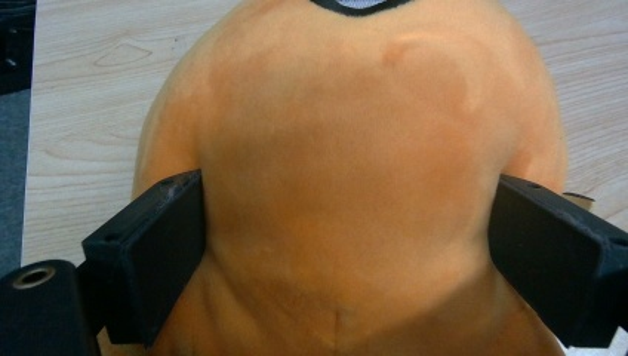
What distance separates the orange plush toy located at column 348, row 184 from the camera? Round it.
9 cm
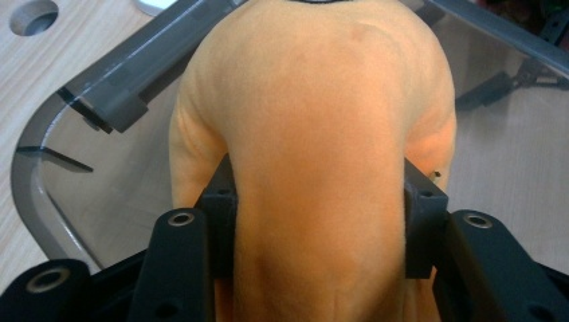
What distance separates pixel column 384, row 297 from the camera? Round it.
7 cm
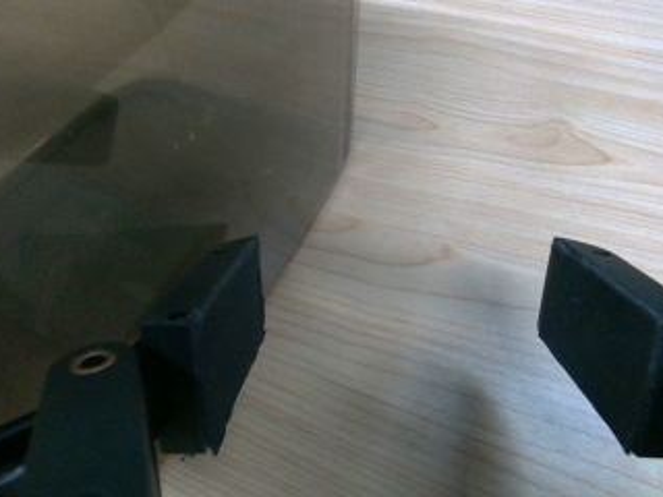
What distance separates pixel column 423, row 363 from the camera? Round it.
13 cm
